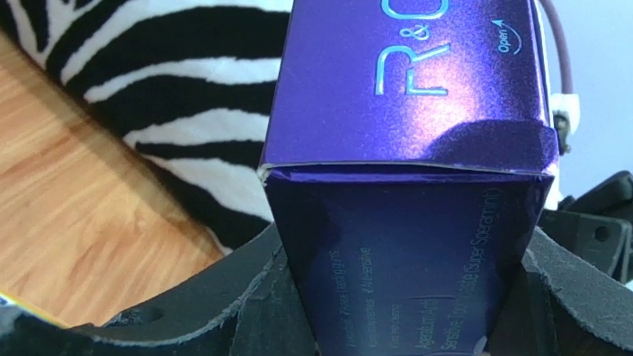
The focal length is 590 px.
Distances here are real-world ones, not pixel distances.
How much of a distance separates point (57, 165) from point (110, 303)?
0.15 m

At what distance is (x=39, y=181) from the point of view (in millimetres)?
548

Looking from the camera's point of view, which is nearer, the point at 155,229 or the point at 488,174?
the point at 488,174

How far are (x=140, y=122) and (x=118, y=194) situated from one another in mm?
74

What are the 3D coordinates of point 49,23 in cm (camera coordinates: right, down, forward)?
(-25.3, -15.0, 59.6)

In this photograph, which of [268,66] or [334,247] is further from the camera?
[268,66]

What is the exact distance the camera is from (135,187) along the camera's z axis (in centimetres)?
62.8

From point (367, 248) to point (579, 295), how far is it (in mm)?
35

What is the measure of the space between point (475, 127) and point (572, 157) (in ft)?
2.47

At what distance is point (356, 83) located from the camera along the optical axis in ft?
0.29

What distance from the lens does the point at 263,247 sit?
109mm

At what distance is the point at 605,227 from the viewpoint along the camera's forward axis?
274 mm

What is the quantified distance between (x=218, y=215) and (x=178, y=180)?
5.3cm

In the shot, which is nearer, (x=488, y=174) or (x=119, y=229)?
(x=488, y=174)

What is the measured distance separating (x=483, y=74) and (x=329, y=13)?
0.03 m

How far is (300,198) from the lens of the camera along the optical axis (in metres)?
0.09

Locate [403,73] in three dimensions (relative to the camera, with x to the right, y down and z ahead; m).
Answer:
(0.014, -0.016, 0.089)

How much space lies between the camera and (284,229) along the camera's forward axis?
0.315 feet

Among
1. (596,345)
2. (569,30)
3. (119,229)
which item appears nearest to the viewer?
(596,345)

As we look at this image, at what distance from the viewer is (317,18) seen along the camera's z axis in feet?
0.32

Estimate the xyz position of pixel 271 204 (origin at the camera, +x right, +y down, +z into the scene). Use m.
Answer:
(-0.006, 0.004, 0.090)

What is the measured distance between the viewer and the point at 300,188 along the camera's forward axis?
0.09 metres

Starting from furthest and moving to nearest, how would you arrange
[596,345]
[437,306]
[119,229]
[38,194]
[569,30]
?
[569,30] > [119,229] > [38,194] > [437,306] > [596,345]
